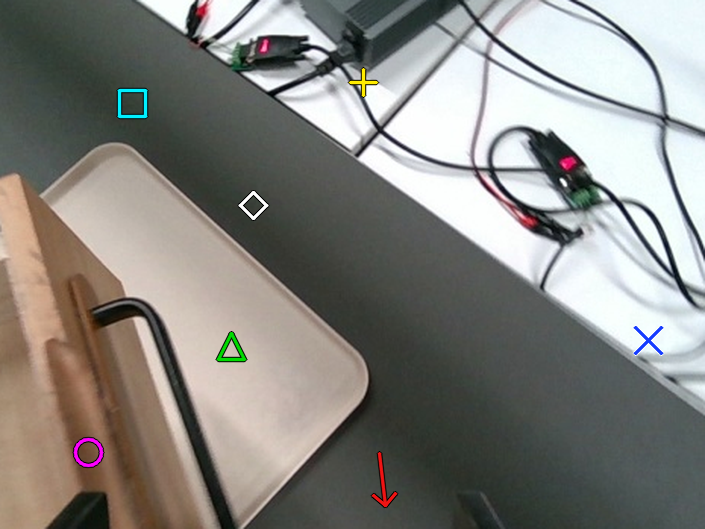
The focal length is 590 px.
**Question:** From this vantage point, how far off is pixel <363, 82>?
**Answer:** 65.0 cm

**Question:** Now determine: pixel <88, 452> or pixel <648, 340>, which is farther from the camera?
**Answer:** pixel <648, 340>

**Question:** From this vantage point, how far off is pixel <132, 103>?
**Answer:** 63.8 cm

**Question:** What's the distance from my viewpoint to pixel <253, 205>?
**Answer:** 59.6 cm

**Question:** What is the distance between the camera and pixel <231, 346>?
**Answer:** 54.6 cm

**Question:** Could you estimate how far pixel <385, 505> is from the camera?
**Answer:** 50.0 cm

